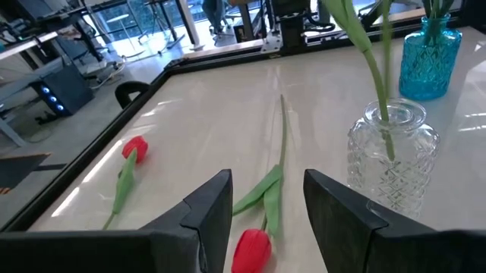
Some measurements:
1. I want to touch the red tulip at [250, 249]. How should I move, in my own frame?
left by 6 millimetres, down by 111 millimetres, forward by 75 millimetres
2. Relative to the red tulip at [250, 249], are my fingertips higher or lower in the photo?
higher
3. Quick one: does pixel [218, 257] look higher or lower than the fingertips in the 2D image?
lower
